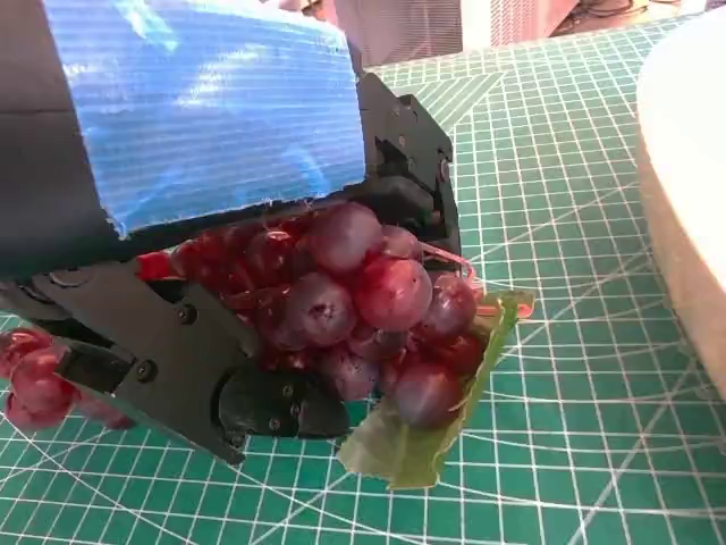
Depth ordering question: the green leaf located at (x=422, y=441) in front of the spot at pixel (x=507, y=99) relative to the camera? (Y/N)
Y
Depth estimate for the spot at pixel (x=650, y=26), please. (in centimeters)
29.5 centimeters
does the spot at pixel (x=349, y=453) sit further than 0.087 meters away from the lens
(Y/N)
Y
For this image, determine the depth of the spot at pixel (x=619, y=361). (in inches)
5.2 inches
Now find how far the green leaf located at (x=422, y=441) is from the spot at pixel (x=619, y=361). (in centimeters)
6.5 centimeters
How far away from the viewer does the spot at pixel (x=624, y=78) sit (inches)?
10.0 inches
